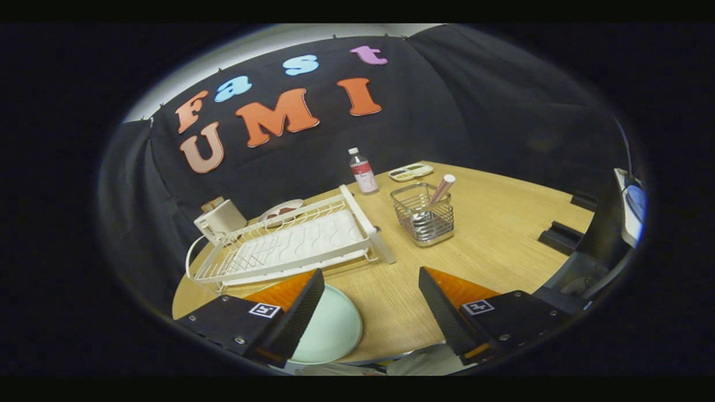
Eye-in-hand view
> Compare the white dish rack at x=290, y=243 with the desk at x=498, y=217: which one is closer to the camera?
the desk
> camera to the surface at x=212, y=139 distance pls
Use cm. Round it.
around 68 cm
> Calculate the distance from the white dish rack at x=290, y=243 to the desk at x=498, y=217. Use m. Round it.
around 0.46 m
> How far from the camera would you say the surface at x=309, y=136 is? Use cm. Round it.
around 77 cm
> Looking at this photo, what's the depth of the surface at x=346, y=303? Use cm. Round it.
around 21 cm
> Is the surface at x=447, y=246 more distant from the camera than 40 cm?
no
